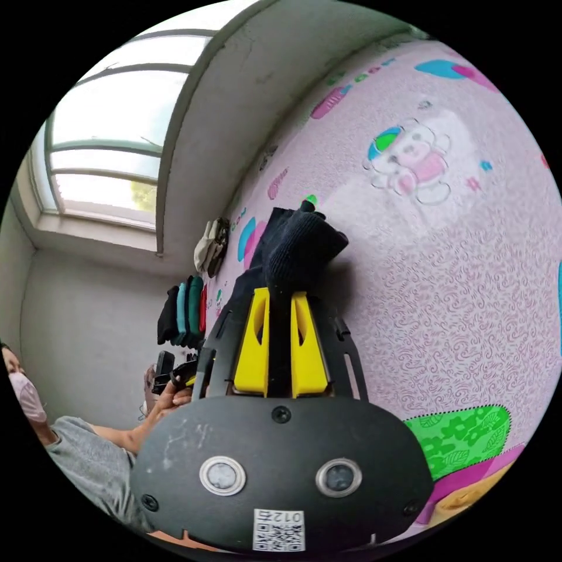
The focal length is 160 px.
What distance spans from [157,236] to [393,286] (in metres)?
1.669

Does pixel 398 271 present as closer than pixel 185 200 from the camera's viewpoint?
Yes

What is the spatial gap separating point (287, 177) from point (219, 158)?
0.613m

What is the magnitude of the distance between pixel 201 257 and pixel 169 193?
57.2 centimetres

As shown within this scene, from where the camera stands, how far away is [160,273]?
1.845 metres

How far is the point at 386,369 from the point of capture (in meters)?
0.138

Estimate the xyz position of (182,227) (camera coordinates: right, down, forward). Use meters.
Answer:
(-0.803, -0.485, 1.147)

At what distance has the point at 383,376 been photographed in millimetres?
138

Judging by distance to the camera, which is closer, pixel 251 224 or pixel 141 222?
pixel 251 224

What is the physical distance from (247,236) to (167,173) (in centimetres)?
77.0

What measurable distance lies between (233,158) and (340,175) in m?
0.791

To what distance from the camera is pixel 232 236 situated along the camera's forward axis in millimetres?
734

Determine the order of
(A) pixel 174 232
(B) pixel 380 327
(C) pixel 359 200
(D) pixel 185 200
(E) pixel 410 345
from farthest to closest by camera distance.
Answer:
(A) pixel 174 232
(D) pixel 185 200
(C) pixel 359 200
(B) pixel 380 327
(E) pixel 410 345

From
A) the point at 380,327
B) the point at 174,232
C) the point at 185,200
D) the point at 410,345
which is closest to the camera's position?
the point at 410,345

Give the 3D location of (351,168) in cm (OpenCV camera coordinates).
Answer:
(11.6, -19.4, 21.3)

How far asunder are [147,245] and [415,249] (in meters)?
2.047

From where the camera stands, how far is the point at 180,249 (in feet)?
4.671

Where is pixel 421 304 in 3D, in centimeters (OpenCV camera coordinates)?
(13.5, 1.6, 12.2)

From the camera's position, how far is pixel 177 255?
4.935 feet

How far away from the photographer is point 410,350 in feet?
0.400

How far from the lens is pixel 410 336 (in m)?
0.126

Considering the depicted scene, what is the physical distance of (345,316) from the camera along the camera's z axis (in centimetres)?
19.5

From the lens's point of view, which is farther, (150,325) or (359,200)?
(150,325)
